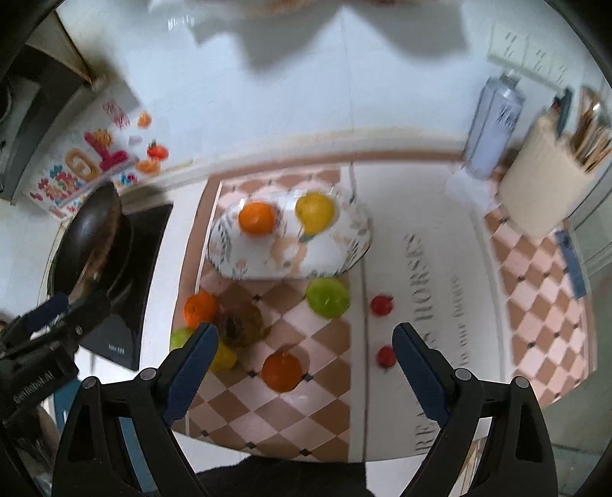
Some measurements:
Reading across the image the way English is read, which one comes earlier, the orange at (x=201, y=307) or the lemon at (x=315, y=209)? The orange.
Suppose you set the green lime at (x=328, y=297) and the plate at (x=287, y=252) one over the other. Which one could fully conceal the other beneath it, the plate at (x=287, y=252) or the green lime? The plate.
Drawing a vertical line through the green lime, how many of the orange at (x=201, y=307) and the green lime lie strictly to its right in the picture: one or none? None.
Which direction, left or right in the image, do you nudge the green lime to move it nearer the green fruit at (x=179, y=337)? Left.
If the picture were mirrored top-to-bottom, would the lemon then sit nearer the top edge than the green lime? No.
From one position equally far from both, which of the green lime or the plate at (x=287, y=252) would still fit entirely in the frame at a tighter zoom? The green lime.
